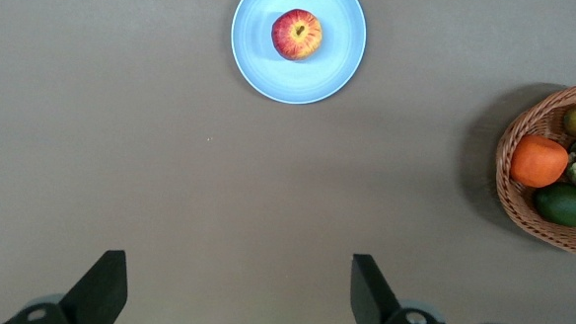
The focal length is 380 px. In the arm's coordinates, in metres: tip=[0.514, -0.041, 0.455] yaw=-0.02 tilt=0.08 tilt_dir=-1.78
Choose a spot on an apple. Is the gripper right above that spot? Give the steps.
Apple: pixel (296, 31)
Where the gripper would land: (261, 122)
Error right in the image ≈ 0.051 m
Error up in the image ≈ 0.136 m
Image right, in the arm's axes = (cos(yaw), sin(yaw)) = (cos(-0.02), sin(-0.02)) = (1.000, -0.020)
Image up, in the arm's axes = (-sin(yaw), cos(yaw)) = (0.020, 1.000)
Move = error right × image right + error up × image up = 0.051 × (1.000, -0.020) + 0.136 × (0.020, 1.000) = (0.054, 0.135) m
Target = tip + move = (0.514, -0.041) + (0.054, 0.135) = (0.568, 0.094) m
Length of the move = √(0.054² + 0.135²) = 0.145 m
Lined up (within 0.02 m)? 0.145 ≥ 0.02, so no
